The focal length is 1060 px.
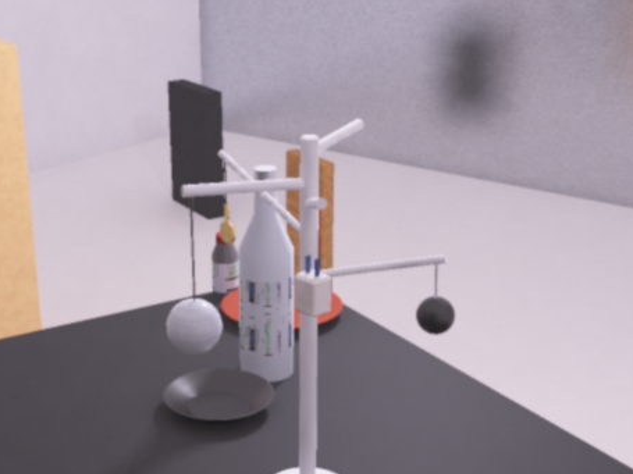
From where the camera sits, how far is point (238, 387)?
4.759 ft

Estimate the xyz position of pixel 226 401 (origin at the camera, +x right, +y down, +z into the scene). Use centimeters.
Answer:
(-12.2, 22.2, 142.1)

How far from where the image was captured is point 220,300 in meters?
1.77

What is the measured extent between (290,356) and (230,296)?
0.27 metres

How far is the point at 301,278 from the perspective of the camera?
1015mm

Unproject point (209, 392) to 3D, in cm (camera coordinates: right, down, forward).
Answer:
(-14.7, 21.4, 144.3)

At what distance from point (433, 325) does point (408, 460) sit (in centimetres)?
27.7

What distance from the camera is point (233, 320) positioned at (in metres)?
1.69

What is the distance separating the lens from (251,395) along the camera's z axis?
56.33 inches

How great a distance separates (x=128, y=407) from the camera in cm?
140.5

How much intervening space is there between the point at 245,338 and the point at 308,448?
331mm

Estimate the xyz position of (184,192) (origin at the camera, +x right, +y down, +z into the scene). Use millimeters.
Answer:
(-128, -43, 1023)

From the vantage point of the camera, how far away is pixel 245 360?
149.0 cm

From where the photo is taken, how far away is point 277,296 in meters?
1.45

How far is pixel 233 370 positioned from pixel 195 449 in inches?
7.26

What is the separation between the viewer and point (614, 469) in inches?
50.71
